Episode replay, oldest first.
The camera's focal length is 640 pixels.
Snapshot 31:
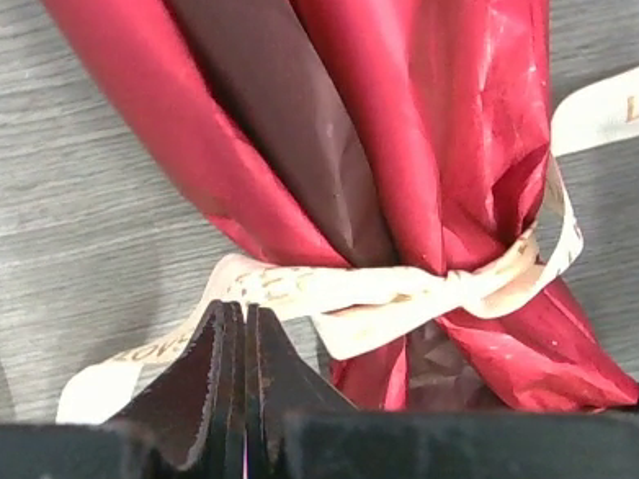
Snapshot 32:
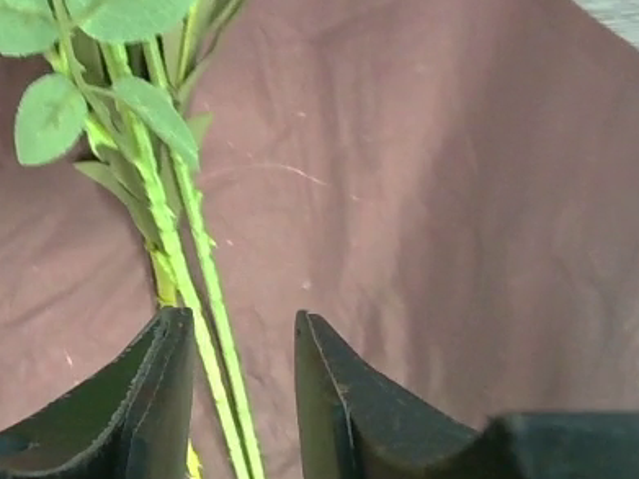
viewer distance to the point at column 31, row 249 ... 0.204 m
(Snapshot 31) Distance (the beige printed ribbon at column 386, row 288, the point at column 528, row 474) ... 0.140 m
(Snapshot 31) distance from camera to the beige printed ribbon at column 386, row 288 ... 0.174 m
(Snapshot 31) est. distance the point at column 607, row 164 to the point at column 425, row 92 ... 0.114 m
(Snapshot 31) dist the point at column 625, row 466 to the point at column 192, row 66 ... 0.144 m
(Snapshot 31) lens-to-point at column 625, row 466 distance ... 0.035 m
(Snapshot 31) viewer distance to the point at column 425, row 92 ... 0.162 m
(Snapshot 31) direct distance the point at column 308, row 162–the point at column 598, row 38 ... 0.137 m
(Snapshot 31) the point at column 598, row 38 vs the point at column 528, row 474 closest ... the point at column 528, row 474
